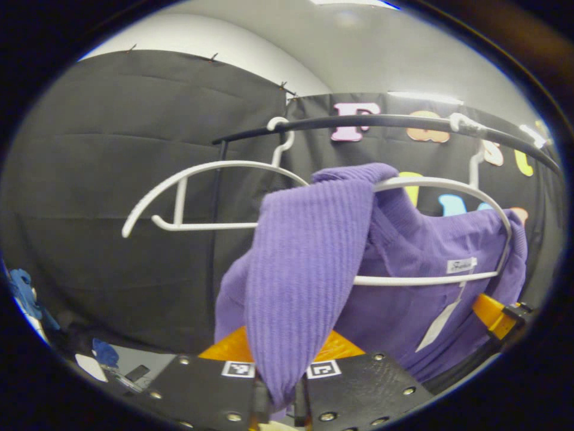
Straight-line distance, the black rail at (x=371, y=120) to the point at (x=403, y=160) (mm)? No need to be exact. Roughly 872 mm in a straight line.
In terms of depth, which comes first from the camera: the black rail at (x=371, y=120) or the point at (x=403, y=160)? The black rail at (x=371, y=120) sits closer.
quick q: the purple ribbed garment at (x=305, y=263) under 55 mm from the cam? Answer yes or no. no
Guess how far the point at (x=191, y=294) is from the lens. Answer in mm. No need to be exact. Looks like 808 mm.
